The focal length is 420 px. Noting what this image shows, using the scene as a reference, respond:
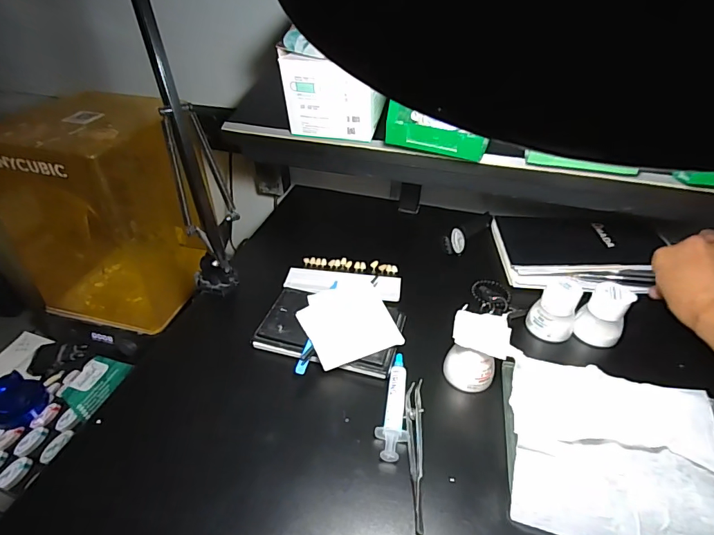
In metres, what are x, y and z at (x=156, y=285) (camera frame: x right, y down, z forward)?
(-0.329, 0.030, 0.676)

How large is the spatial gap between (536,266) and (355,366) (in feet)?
0.948

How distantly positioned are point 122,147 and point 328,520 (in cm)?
47.0

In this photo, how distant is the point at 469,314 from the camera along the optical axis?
0.431 metres

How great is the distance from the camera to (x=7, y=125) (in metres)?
0.521

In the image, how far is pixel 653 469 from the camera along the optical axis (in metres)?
0.359

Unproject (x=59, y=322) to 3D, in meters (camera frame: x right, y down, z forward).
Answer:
(-0.495, 0.092, 0.683)

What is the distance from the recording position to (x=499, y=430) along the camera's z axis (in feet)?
1.324

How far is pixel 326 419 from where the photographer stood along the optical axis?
40.3 cm

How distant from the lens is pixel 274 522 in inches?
12.89

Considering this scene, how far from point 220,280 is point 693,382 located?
0.552 metres

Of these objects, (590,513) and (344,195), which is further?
(344,195)

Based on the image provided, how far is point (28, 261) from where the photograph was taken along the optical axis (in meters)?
0.730

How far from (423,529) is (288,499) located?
11.1 cm

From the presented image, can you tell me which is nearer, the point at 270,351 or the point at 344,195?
the point at 270,351

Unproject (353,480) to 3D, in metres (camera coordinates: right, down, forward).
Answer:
(-0.004, 0.185, 0.362)

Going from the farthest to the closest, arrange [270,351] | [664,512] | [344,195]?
[344,195] → [270,351] → [664,512]

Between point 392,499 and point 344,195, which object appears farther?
point 344,195

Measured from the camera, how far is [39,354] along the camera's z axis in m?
0.674

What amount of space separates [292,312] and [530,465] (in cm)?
28.0

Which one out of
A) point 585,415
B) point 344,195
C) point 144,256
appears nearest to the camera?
point 585,415

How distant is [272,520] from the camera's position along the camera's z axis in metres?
0.329

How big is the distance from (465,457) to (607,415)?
137 mm
